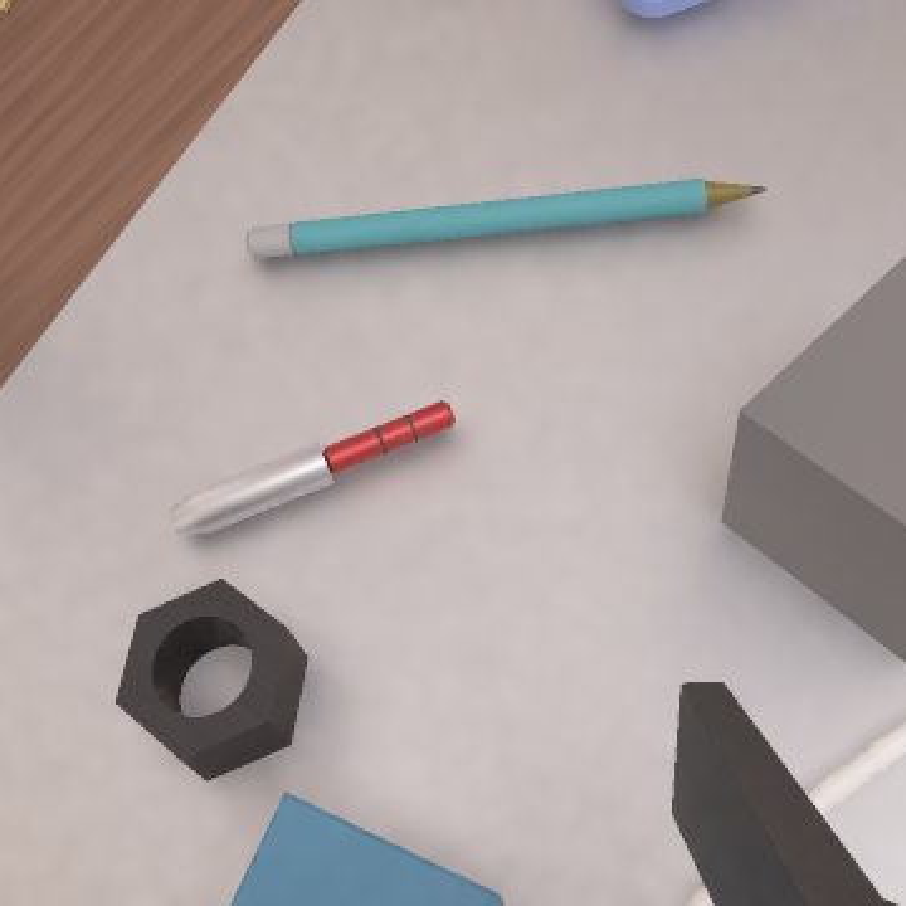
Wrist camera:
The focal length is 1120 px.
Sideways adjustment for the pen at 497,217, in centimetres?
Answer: Right 4.7 cm.
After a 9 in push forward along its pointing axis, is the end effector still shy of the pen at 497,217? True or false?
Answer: False.
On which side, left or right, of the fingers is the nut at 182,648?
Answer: Left.
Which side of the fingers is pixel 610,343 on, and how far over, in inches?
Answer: Right 2.8 in.
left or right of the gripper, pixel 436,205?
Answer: Right.
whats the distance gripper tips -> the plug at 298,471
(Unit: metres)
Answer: About 0.102 m.
